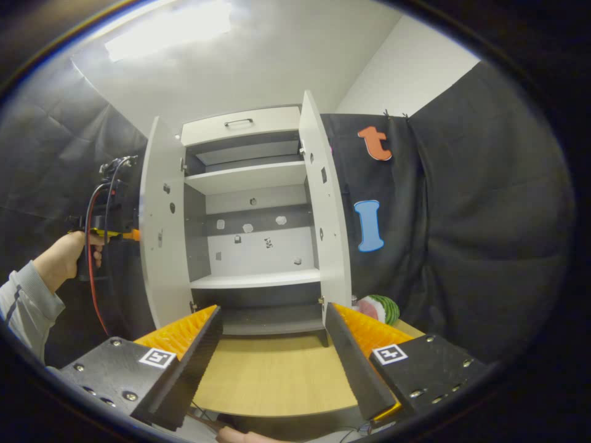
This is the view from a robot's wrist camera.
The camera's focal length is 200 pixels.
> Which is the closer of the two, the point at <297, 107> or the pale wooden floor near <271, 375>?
pale wooden floor near <271, 375>
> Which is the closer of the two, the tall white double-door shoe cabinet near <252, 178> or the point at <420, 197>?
tall white double-door shoe cabinet near <252, 178>
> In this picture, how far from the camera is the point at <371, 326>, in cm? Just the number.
9.8
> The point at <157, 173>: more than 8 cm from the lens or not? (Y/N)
Y
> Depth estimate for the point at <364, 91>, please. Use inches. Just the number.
28.5
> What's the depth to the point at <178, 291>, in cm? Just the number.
20.7
